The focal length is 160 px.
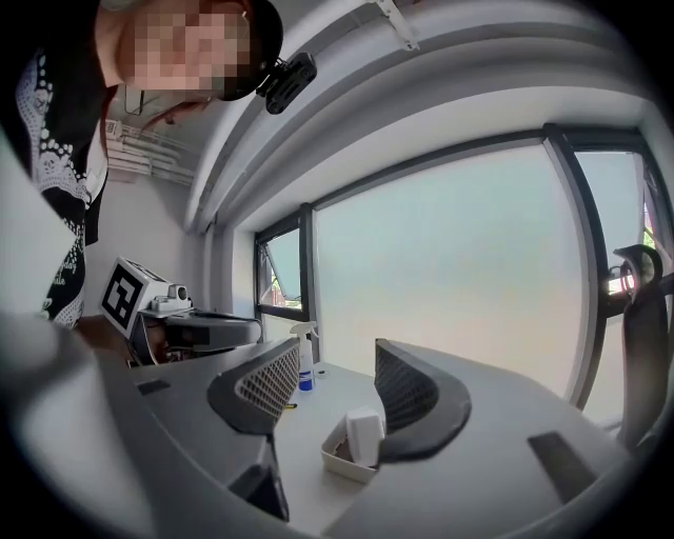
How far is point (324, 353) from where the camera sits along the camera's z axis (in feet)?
3.71

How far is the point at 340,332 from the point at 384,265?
55.0cm

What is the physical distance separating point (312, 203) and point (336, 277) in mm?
587

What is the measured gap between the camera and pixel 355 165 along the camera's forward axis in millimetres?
762

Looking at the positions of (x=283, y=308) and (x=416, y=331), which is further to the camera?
(x=283, y=308)

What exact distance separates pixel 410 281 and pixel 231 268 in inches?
66.08

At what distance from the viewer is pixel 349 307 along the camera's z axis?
1013 millimetres

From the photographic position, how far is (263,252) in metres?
1.72

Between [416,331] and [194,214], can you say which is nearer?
[416,331]

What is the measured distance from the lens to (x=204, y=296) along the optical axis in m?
1.65

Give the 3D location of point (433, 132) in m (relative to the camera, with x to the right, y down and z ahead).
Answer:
(0.406, -0.573, 0.502)

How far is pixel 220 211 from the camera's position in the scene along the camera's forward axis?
1.62 m

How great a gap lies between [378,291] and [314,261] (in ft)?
1.73

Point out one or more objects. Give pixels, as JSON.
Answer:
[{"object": "window", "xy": [453, 273]}]

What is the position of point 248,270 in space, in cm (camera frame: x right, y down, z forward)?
(-98.9, 4.9, 160.2)

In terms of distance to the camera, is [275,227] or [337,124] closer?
[337,124]

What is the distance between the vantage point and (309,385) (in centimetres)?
45.4

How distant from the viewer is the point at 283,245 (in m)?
1.57
